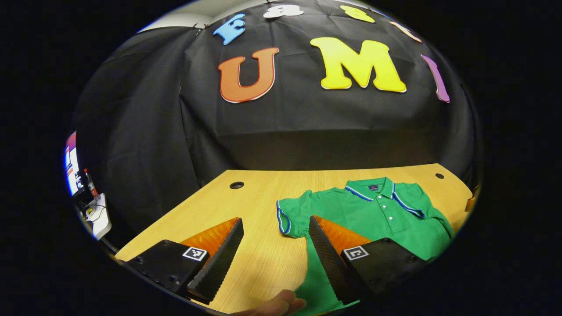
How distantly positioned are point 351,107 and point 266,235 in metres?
0.495

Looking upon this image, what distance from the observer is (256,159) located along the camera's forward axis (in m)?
0.580

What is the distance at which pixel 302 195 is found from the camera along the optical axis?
360 mm

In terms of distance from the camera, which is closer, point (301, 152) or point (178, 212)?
point (178, 212)

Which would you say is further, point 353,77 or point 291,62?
point 291,62

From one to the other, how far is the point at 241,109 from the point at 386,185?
1.969ft

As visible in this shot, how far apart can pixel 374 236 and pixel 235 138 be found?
588 millimetres

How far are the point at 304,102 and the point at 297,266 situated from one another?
518mm

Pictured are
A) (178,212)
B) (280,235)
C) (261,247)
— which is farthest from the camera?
(178,212)

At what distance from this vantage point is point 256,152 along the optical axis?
56.3cm

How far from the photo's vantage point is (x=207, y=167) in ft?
2.196

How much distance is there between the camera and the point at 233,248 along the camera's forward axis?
0.097 m

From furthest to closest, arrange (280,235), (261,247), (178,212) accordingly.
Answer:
(178,212), (280,235), (261,247)

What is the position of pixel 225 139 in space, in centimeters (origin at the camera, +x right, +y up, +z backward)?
(-23.6, 11.3, -57.6)

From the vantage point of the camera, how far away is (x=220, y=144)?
0.597 m

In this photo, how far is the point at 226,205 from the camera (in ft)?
1.146

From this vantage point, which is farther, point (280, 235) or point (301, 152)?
point (301, 152)

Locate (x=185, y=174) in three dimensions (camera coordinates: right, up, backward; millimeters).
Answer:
(-497, -69, -614)

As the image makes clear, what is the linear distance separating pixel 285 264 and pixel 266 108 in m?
0.534

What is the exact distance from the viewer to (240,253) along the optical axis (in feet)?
0.638

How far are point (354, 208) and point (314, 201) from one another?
0.104 m

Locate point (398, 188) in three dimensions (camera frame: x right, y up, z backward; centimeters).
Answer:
(34.4, -8.5, -29.0)

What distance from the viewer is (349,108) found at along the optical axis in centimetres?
40.9
